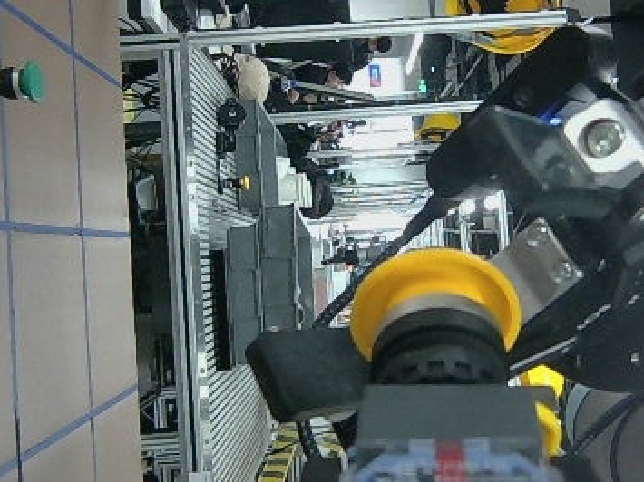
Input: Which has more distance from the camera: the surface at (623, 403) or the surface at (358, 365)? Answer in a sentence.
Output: The surface at (623, 403) is the more distant one.
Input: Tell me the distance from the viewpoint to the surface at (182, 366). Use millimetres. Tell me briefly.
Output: Looks like 1680 millimetres.
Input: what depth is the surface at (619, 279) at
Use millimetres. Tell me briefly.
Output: Depth: 228 millimetres.
